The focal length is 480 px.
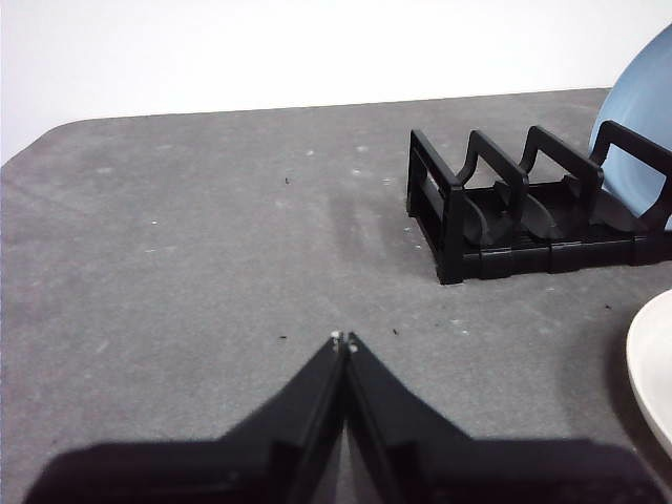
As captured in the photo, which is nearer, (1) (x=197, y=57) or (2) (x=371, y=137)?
(2) (x=371, y=137)

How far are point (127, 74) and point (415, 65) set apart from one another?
423 mm

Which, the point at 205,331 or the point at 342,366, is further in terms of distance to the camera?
the point at 205,331

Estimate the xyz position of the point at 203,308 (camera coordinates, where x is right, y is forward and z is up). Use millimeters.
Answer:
(-98, 332, -39)

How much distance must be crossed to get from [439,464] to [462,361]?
0.792 ft

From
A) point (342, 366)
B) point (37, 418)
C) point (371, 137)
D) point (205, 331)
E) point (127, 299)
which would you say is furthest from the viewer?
point (371, 137)

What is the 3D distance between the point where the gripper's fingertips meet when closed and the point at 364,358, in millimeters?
21

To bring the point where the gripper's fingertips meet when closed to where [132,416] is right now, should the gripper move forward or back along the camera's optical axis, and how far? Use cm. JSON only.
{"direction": "forward", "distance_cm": 12.5}

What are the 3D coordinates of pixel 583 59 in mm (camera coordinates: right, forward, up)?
(374, 749, 303)

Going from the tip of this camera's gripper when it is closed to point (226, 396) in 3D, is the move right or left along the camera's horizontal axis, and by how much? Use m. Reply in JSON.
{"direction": "left", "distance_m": 0.066}

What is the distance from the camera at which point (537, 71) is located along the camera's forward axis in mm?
752

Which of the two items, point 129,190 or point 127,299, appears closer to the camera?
point 127,299

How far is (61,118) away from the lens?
2.334 feet

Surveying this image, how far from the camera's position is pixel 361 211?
0.444 m

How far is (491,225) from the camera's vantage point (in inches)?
15.16

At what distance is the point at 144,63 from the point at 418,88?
16.00 inches

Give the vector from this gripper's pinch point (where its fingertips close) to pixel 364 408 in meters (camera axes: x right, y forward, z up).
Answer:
(0.004, -0.044, -0.002)

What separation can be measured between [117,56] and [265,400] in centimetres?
61.5

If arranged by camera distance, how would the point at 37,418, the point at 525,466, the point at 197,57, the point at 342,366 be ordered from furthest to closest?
1. the point at 197,57
2. the point at 37,418
3. the point at 342,366
4. the point at 525,466

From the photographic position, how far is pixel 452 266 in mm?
340

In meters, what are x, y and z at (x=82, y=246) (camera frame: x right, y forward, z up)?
(-0.222, 0.408, 0.006)

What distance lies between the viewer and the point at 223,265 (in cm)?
37.6

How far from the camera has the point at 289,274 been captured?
36.4 cm

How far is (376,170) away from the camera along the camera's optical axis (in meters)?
0.524

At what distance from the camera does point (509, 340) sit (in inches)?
11.71

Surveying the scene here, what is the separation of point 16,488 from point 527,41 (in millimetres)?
792

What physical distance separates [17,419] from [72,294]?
0.368ft
